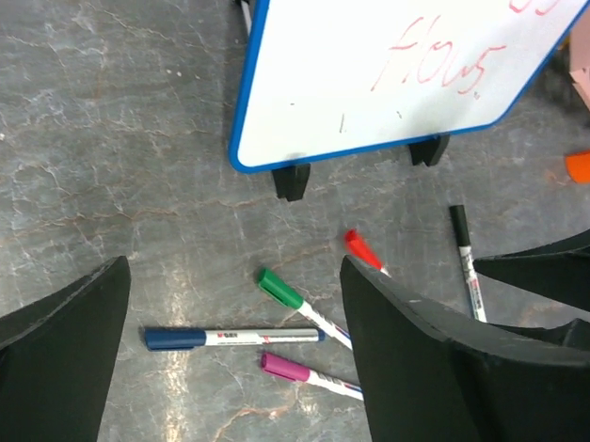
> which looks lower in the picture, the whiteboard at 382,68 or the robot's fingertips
the robot's fingertips
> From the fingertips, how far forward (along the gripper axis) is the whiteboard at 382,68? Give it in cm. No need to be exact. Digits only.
17
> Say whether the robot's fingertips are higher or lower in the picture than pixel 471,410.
higher
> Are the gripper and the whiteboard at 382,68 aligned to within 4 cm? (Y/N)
N
